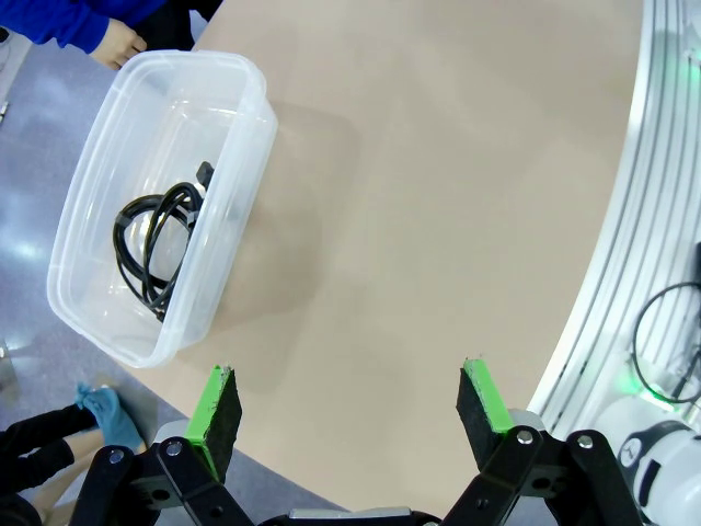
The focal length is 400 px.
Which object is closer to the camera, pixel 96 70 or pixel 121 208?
pixel 121 208

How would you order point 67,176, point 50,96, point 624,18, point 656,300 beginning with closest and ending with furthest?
point 624,18 < point 656,300 < point 67,176 < point 50,96

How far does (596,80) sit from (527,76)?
94mm

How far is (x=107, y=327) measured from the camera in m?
0.418

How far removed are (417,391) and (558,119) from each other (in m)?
0.346

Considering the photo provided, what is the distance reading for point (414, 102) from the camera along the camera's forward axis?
42.6cm

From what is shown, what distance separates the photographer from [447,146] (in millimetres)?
416

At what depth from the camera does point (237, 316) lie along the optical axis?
1.483ft

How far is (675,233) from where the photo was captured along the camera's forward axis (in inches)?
18.77

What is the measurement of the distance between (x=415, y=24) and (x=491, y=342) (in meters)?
0.394

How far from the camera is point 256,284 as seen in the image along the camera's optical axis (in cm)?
44.9

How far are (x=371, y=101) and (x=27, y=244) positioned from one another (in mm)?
2304

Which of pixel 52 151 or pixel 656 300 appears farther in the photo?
pixel 52 151

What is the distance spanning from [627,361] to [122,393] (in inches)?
72.22

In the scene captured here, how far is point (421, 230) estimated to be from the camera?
41.6 cm

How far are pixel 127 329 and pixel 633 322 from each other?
0.715 metres

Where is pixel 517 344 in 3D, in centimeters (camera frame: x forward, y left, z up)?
(38.8, -17.7, -7.8)

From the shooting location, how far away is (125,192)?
0.459 metres

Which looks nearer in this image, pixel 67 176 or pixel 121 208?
pixel 121 208

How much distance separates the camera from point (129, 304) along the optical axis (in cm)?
47.1

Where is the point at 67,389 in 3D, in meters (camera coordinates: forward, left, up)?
(1.616, 1.453, -0.615)

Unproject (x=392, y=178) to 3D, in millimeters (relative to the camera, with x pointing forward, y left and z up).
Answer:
(425, -48, 101)

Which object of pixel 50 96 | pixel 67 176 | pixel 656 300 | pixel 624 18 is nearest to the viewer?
pixel 624 18
